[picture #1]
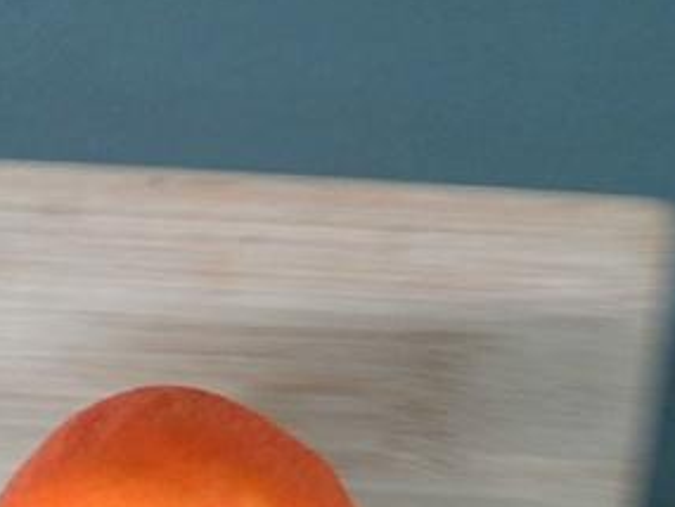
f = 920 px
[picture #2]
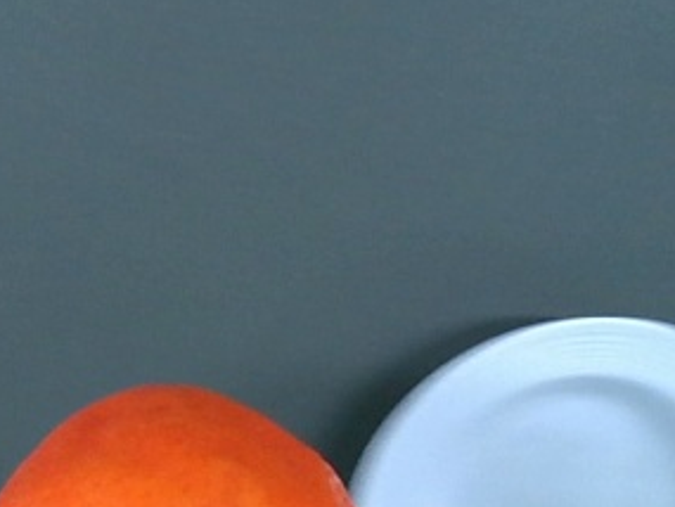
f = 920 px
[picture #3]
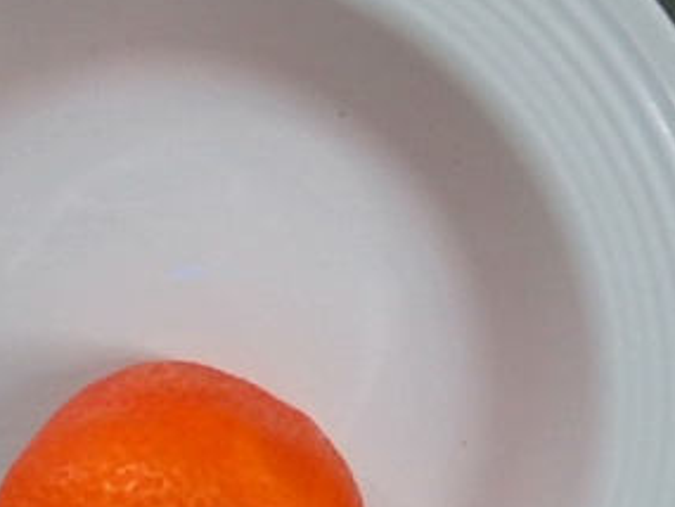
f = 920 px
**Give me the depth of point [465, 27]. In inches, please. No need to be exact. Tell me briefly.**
Point [465, 27] sits about 6 in away.

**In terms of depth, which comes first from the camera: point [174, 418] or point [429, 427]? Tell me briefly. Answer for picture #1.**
Point [174, 418], I think.

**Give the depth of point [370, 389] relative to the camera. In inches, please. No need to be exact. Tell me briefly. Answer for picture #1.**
9 in, roughly.

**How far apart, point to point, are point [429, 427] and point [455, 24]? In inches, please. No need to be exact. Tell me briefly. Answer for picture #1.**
Approximately 4 in.

